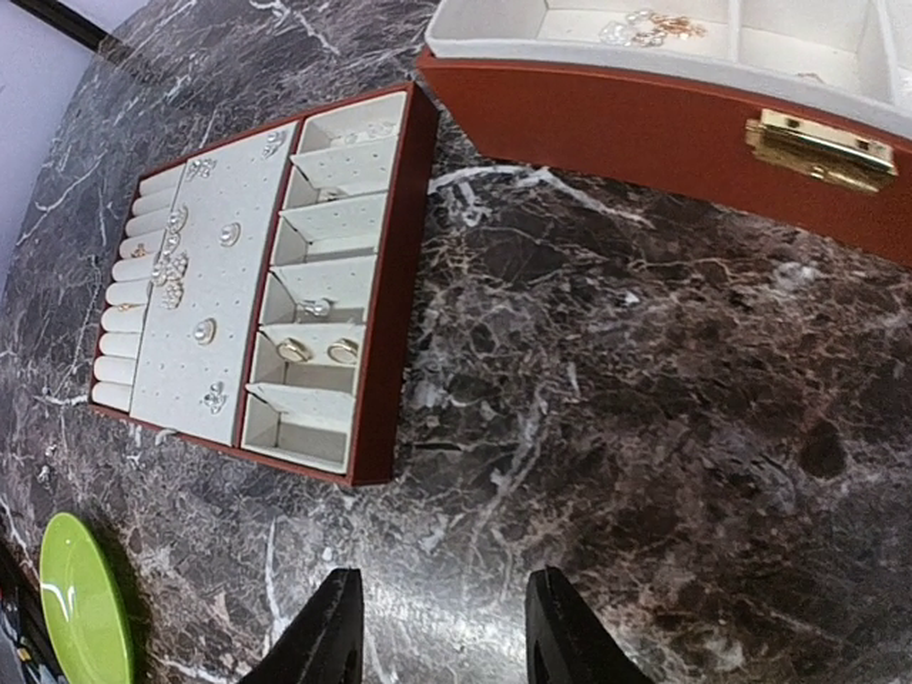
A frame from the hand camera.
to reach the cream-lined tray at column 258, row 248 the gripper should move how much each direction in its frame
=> left: 7.9 cm, up: 4.0 cm, forward: 13.0 cm
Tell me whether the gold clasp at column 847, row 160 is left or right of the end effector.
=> right
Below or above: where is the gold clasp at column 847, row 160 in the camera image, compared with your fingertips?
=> above
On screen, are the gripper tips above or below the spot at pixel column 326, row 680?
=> above
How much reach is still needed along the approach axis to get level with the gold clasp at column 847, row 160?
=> 2.9 cm
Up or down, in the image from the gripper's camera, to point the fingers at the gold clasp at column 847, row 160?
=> up
